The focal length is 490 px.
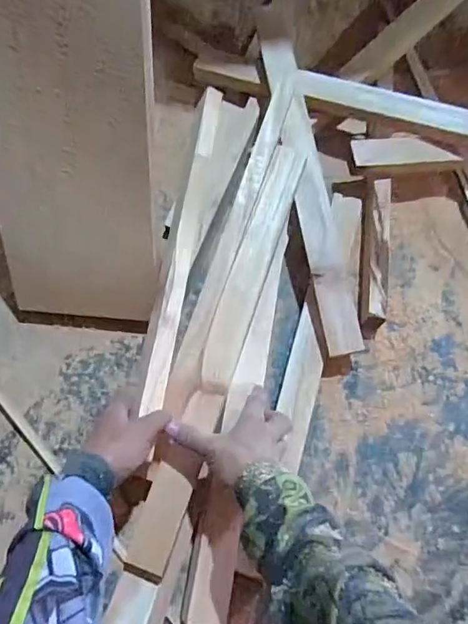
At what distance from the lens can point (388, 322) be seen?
69.7 centimetres

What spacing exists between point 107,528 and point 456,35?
94.8 centimetres

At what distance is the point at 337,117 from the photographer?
2.725ft

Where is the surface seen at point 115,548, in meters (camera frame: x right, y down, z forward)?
(-0.138, 0.277, 0.568)

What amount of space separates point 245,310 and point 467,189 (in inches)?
16.94

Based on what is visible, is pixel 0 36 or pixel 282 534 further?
pixel 0 36

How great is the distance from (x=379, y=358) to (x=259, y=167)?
12.15 inches

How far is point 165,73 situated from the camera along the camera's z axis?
0.831 metres

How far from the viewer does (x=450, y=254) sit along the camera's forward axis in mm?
741

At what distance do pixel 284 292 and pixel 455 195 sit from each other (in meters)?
0.317

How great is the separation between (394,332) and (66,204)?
1.529 ft

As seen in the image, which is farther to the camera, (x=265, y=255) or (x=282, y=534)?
(x=265, y=255)

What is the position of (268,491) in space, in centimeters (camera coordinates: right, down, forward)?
(3.0, 15.7, 42.5)

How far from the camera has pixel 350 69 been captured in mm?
791

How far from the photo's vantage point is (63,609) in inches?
12.95

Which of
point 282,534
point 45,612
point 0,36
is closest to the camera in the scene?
point 45,612

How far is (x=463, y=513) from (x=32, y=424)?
556mm

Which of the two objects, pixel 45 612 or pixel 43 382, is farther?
pixel 43 382

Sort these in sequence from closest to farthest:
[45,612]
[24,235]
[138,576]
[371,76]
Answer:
1. [45,612]
2. [138,576]
3. [24,235]
4. [371,76]

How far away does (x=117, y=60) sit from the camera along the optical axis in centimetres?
48.1

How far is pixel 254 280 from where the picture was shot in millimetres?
618

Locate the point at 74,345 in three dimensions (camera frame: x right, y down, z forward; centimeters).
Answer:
(-21.9, 4.6, 66.7)

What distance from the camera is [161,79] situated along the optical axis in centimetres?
82.5
